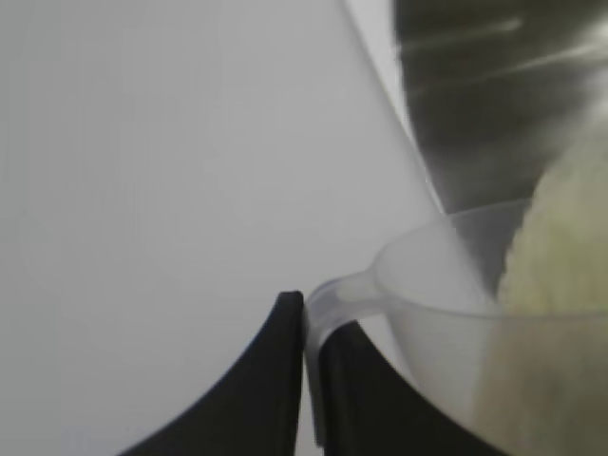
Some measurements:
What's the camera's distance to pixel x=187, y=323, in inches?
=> The camera is 15.5 in from pixel x=187, y=323.
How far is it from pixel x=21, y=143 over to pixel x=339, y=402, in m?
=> Roughly 0.403 m in a straight line.
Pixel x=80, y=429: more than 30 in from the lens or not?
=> no
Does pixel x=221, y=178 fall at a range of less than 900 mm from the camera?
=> yes
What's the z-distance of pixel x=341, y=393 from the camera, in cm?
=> 7.8 cm.
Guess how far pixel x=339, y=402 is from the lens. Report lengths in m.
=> The camera is 0.075 m from pixel x=339, y=402.
